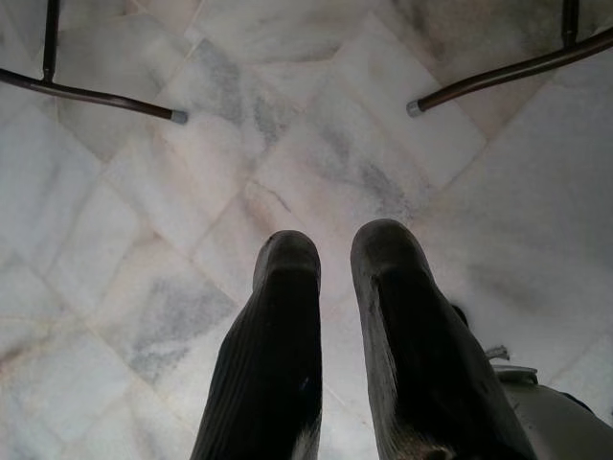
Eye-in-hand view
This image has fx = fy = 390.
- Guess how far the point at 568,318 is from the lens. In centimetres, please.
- Around 60.4 centimetres
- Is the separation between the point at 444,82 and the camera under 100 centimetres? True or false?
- True
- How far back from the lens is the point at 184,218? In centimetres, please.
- Around 76.1 centimetres
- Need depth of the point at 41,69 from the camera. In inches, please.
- Around 34.6 inches
